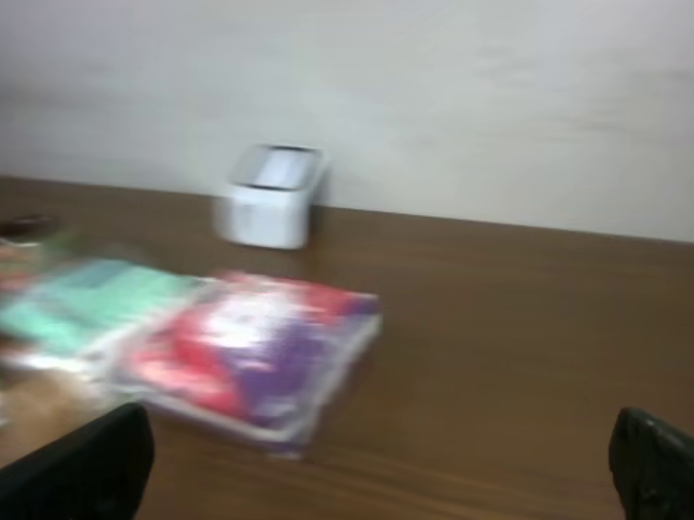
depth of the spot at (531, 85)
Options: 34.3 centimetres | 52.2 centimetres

52.2 centimetres

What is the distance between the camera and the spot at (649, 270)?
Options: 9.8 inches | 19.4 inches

19.4 inches

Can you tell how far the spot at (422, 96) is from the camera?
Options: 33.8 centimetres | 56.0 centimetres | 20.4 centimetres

56.0 centimetres

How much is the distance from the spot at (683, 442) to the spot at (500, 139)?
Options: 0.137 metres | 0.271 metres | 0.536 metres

0.536 metres

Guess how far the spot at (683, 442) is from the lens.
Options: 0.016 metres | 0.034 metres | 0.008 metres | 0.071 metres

0.071 metres

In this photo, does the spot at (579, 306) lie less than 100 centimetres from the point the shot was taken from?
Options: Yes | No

Yes

